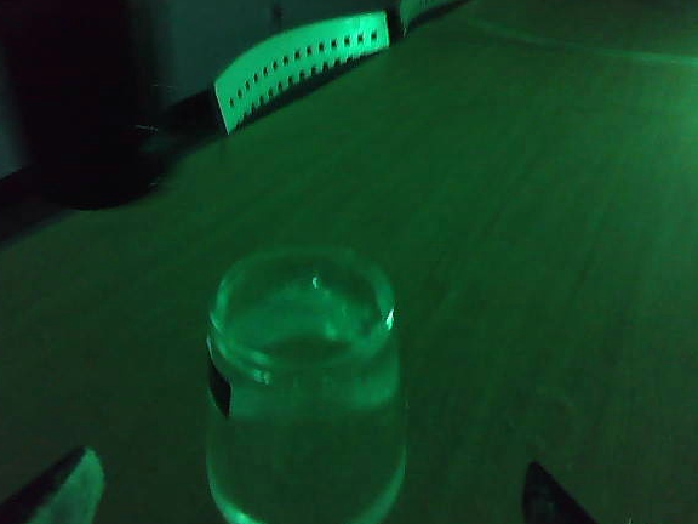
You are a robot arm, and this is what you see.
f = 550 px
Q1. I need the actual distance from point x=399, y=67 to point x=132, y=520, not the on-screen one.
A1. 91.4 centimetres

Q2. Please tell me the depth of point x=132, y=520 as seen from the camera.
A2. 35.4 centimetres

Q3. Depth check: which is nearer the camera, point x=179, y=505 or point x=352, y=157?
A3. Point x=179, y=505

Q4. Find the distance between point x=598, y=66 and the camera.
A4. 105.8 centimetres

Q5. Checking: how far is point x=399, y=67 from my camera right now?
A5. 105.6 centimetres

